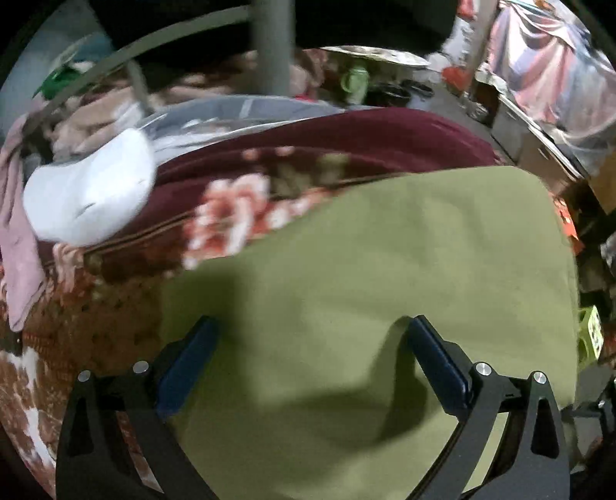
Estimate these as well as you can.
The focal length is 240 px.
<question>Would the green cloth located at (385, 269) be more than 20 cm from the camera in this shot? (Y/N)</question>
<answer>N</answer>
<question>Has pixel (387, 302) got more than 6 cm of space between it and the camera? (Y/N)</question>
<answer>Y</answer>
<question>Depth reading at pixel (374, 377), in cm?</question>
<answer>It's roughly 10.5 cm from the lens.</answer>
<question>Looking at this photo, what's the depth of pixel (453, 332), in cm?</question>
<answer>Roughly 11.4 cm.</answer>
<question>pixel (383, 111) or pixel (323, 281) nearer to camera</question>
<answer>I'd say pixel (323, 281).</answer>
